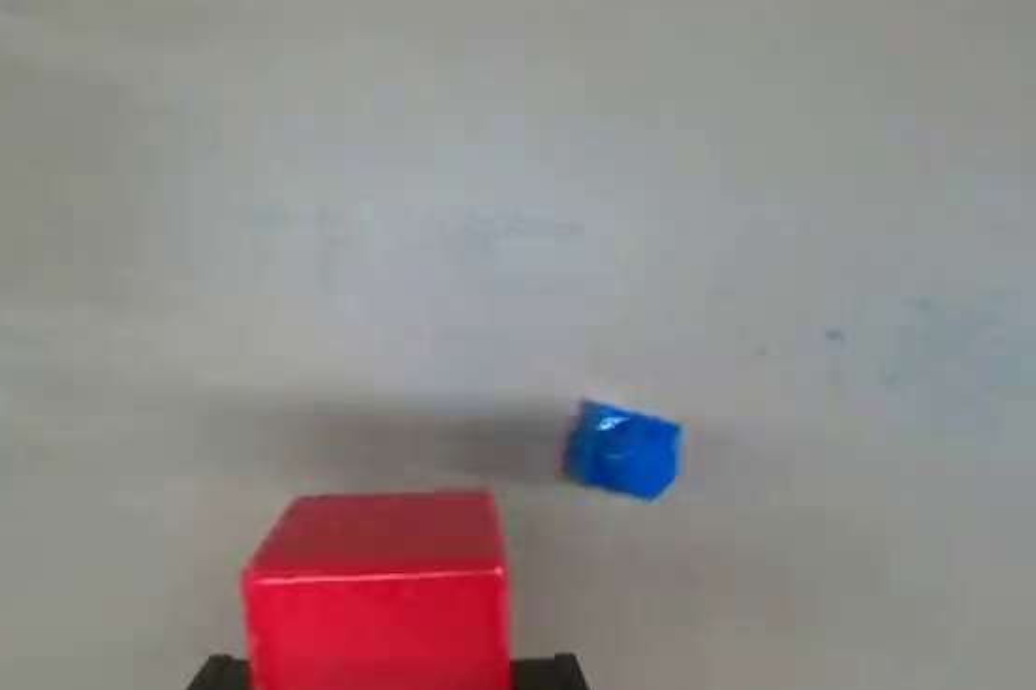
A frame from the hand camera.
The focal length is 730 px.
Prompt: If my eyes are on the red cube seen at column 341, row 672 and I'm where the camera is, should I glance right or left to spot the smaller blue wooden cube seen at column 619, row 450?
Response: right

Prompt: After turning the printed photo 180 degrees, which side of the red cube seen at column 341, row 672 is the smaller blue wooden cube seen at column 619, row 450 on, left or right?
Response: left

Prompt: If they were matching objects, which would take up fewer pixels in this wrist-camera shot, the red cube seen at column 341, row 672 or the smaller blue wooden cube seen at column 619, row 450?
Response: the smaller blue wooden cube

